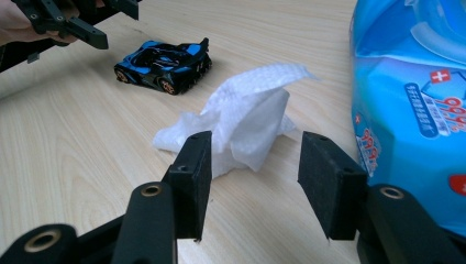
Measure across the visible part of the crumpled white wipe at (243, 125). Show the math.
Real size: about 5.3 cm
Edges: (217, 89), (266, 155)
Size in pixels = sqrt((266 - 217)^2 + (155 - 89)^2) = 82 px
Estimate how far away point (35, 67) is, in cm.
45.1
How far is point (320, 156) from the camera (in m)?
0.082
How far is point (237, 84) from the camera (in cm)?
13.6
